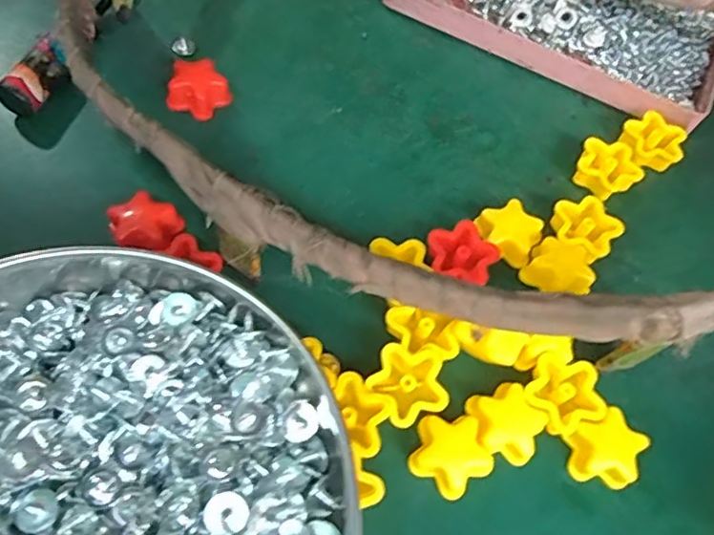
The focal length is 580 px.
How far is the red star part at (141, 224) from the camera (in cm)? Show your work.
Edge pixels: (108, 221), (185, 221)
Physical size ≈ 2.8 cm
Size in the image = 185 - 108 = 77 px
Depth = focal length * physical size / size in the image = 580 * 2.8 / 77 = 21.1 cm
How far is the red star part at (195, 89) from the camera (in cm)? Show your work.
Edge pixels: (165, 96), (233, 97)
Physical size ≈ 2.9 cm
Size in the image = sqrt((233 - 165)^2 + (97 - 96)^2) = 68 px
Depth = focal length * physical size / size in the image = 580 * 2.9 / 68 = 24.7 cm
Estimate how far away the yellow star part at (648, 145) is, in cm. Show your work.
Edge pixels: (623, 122), (681, 160)
Physical size ≈ 3.0 cm
Size in the image = sqrt((681 - 623)^2 + (160 - 122)^2) = 69 px
Depth = focal length * physical size / size in the image = 580 * 3.0 / 69 = 25.2 cm
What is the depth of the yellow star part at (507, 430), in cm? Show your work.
Edge pixels: (470, 397), (527, 462)
Physical size ≈ 2.9 cm
Size in the image = sqrt((527 - 470)^2 + (462 - 397)^2) = 86 px
Depth = focal length * physical size / size in the image = 580 * 2.9 / 86 = 19.6 cm
